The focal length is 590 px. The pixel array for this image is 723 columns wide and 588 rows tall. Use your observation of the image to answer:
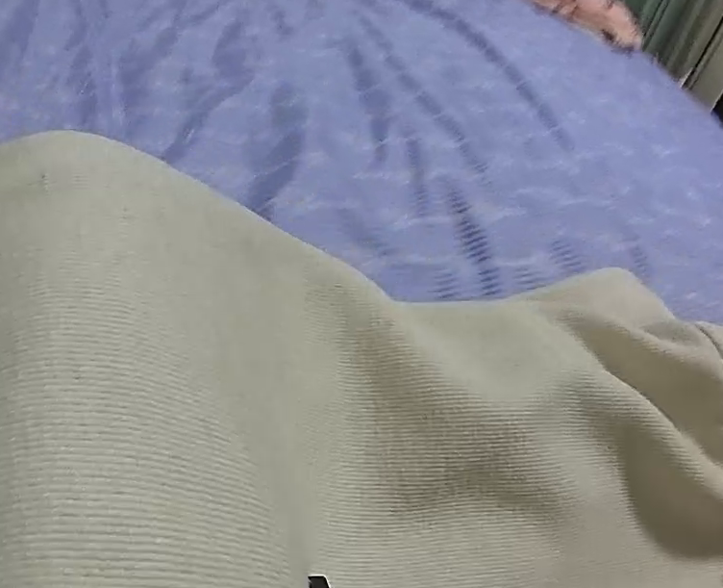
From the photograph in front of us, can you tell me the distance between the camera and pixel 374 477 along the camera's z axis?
0.147m

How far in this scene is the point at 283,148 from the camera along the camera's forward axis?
1.637ft

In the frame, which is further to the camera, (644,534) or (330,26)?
(330,26)

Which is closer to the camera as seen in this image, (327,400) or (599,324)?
(327,400)

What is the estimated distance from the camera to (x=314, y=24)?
739 millimetres

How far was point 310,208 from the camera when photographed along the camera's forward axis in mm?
454

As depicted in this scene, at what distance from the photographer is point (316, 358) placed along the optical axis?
0.154 meters

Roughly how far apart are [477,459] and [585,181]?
55.4 cm

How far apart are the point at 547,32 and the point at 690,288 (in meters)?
0.750

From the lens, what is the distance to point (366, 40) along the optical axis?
726 millimetres

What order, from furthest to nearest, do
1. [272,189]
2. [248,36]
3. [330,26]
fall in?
[330,26]
[248,36]
[272,189]

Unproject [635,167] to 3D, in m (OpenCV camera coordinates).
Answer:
(0.368, -0.184, 0.724)

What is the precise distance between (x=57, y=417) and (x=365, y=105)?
0.566 meters

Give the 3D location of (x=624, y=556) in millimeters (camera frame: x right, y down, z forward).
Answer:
(89, 76, 164)

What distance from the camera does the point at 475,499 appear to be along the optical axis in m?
0.152

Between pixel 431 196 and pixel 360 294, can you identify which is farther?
pixel 431 196

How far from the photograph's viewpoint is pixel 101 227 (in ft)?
0.328

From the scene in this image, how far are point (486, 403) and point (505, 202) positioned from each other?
0.412 m

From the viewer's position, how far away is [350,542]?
13.8 centimetres

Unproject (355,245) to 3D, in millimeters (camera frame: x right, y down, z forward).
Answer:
(-4, -36, 441)

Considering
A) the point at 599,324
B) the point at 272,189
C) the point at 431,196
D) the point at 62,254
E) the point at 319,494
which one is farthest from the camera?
the point at 431,196

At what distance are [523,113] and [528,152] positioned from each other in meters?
0.102

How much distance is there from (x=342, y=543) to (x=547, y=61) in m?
0.979
